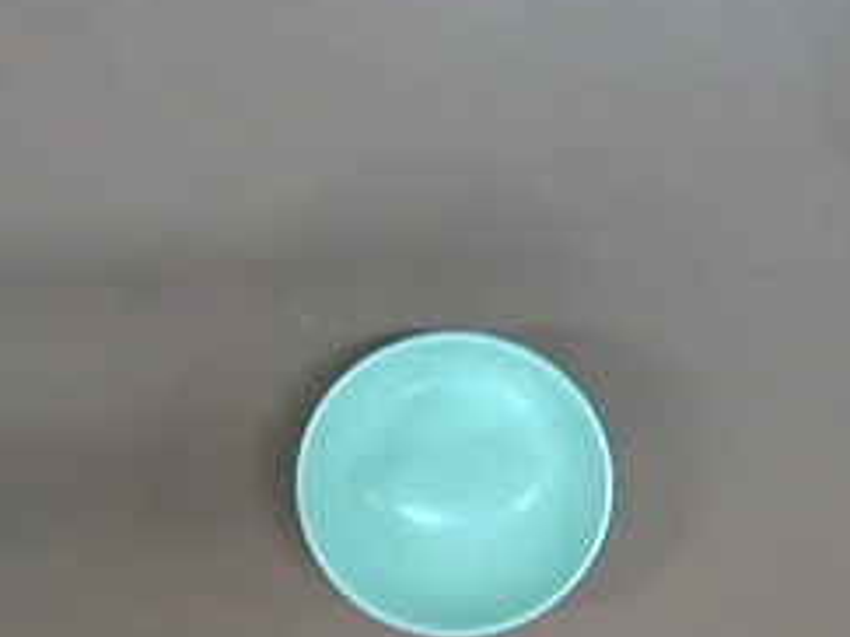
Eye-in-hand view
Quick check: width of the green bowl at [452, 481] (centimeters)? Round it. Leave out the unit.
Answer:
14
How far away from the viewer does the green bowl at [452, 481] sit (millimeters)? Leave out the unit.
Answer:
619
